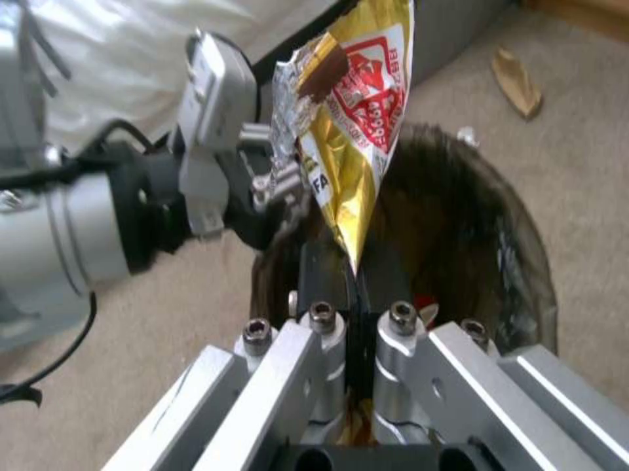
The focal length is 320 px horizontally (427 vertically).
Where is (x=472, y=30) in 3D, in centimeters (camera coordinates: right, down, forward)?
(48.3, -47.2, 97.5)

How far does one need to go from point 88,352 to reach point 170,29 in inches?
26.94

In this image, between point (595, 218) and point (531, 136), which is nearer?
point (595, 218)

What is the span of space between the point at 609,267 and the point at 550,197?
0.498 ft

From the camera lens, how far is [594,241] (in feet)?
1.907

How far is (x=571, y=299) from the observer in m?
0.543

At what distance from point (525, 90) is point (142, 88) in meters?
0.933

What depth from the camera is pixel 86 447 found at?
73.3 cm

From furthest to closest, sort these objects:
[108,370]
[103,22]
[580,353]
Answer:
[108,370]
[103,22]
[580,353]

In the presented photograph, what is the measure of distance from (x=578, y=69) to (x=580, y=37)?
109 millimetres

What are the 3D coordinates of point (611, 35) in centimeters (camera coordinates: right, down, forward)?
(78.1, -39.4, 83.7)

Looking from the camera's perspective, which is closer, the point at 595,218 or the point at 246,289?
the point at 595,218

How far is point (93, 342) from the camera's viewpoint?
34.90 inches

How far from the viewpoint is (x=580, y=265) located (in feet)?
1.860

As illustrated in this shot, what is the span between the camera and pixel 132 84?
72.7cm

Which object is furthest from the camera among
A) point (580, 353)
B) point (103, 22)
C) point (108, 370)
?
point (108, 370)

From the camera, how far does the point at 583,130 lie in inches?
28.33

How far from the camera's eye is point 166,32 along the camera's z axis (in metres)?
0.703

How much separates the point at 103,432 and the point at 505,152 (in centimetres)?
107.1

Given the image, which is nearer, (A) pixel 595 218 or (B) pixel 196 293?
(A) pixel 595 218

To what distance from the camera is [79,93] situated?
70.0 centimetres

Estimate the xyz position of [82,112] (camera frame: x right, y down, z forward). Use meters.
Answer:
(-0.529, -0.208, 0.719)

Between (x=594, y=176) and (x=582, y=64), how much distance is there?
315mm
